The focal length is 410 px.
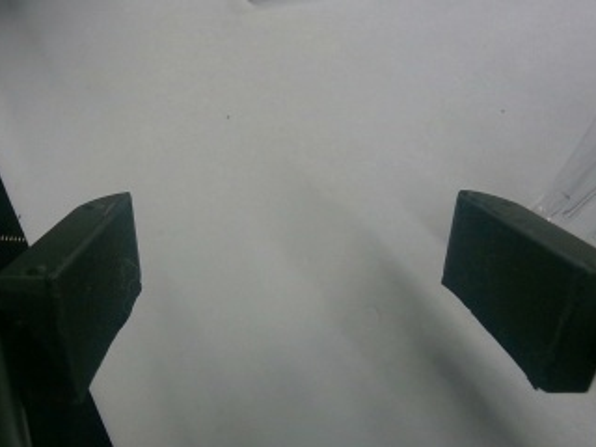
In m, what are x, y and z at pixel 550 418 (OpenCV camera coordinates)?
(0.068, 0.052, 0.115)

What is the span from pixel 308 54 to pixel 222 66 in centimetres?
4.4

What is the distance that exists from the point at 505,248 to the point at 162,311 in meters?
0.122

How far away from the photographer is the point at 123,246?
0.290ft

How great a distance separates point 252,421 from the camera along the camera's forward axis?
0.132m

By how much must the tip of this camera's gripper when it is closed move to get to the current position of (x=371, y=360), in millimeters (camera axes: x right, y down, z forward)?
(24, 37, 18)

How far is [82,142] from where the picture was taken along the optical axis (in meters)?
0.204

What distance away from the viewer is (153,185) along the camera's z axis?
18.0 cm

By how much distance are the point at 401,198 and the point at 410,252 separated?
2.1 cm

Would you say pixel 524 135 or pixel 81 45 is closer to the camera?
pixel 524 135

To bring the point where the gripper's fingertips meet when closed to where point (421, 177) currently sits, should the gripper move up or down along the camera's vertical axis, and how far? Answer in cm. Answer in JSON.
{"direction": "up", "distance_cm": 2.3}

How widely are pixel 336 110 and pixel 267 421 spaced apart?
0.122 m

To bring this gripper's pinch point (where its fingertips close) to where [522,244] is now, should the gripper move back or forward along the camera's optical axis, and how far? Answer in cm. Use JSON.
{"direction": "back", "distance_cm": 3.4}

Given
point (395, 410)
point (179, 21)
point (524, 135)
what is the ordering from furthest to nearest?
point (179, 21) → point (524, 135) → point (395, 410)

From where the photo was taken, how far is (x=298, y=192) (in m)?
0.161

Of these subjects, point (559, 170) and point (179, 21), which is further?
point (179, 21)

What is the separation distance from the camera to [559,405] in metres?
0.115

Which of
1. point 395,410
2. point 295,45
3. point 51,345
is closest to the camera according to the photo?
point 51,345

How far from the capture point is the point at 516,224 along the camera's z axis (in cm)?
8.2

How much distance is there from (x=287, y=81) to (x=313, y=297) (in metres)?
0.101

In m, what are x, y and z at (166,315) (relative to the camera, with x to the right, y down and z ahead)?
(-0.051, 0.036, 0.154)

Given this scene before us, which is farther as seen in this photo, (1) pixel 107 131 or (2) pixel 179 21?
(2) pixel 179 21

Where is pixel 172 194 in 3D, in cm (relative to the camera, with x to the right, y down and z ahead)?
(-5.6, -1.3, 17.6)

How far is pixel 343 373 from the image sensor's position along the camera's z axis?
0.429 ft

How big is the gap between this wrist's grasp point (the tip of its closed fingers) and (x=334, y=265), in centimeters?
3.7

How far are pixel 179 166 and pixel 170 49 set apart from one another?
0.079 meters

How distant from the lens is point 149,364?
148 millimetres
